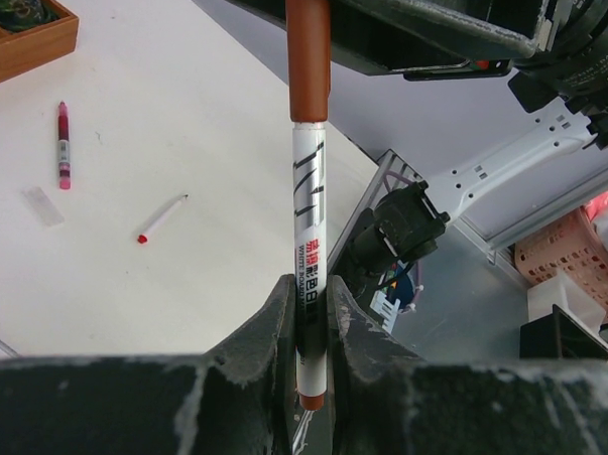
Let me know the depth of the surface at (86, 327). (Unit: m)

about 0.35 m

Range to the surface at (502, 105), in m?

about 0.67 m

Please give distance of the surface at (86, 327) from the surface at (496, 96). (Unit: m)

about 0.69 m

